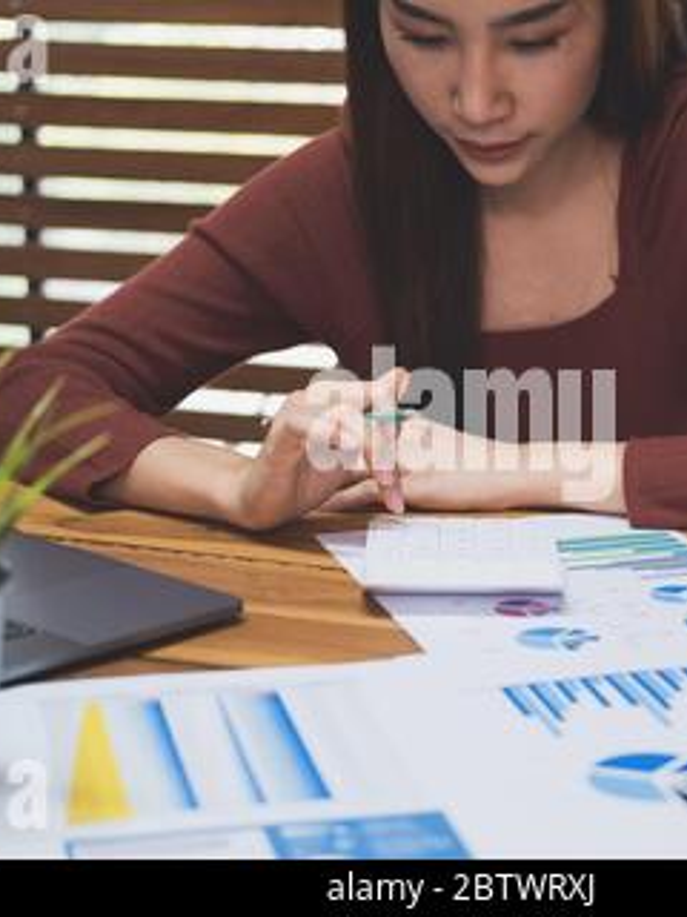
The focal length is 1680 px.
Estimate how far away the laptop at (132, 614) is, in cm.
103.5
